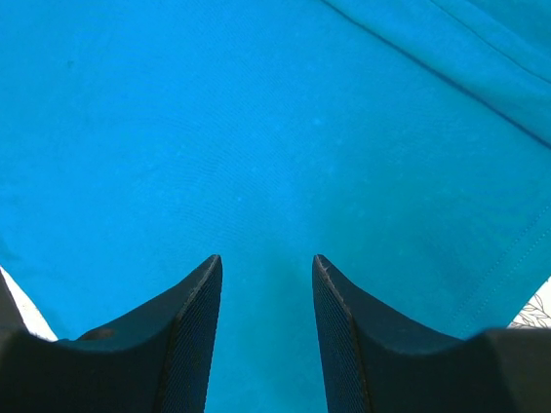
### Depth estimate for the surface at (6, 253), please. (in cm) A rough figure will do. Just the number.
31

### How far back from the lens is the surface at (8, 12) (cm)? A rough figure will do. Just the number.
32

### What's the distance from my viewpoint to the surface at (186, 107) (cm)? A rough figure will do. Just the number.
25

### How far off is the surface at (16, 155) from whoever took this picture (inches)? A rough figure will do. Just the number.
12

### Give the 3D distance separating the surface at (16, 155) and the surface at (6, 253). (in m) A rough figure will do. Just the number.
0.08

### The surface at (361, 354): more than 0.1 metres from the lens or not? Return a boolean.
False

